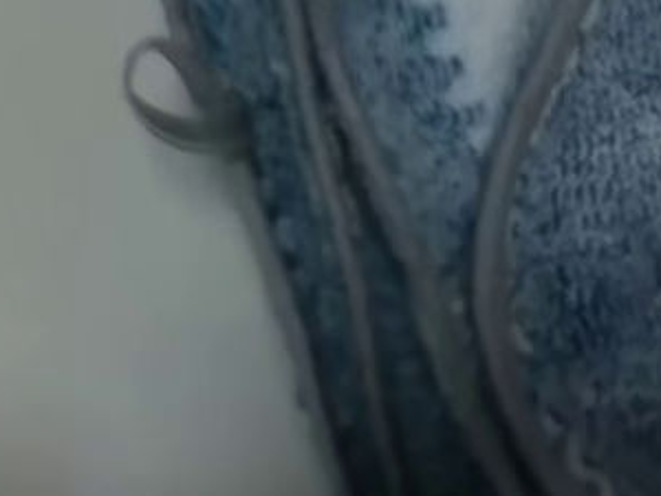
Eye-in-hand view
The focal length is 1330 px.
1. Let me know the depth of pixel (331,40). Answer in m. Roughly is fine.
about 0.22 meters
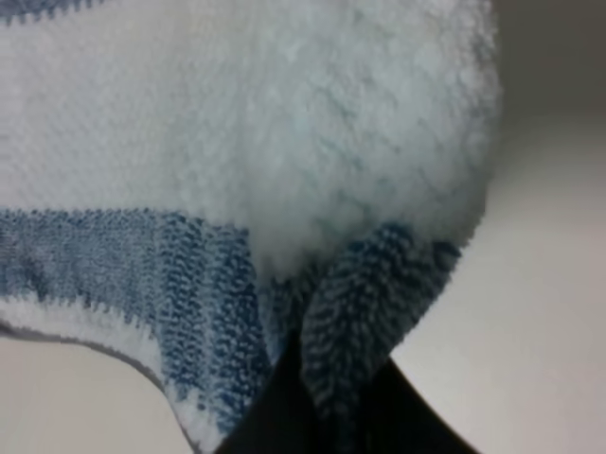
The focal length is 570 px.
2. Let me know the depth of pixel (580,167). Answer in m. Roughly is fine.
about 0.21 meters
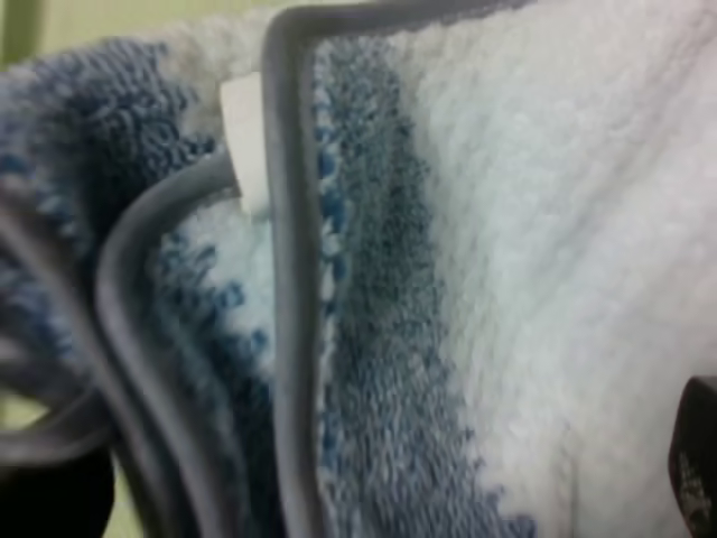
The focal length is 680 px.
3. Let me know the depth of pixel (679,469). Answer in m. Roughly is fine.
about 0.09 meters
